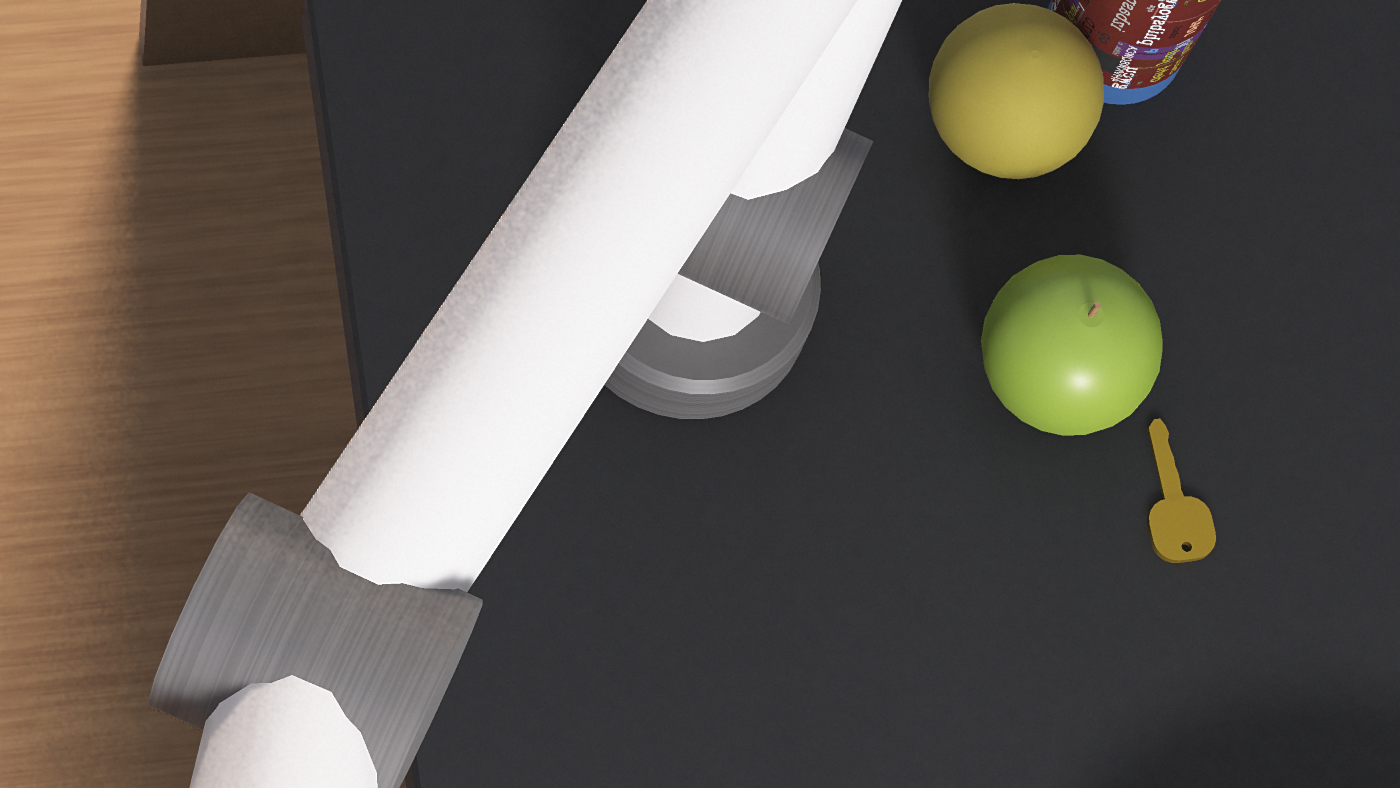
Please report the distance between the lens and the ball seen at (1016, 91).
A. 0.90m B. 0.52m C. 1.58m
C

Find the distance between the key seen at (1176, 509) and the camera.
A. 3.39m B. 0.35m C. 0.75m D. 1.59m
D

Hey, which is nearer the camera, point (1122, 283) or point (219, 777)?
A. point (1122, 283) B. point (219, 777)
B

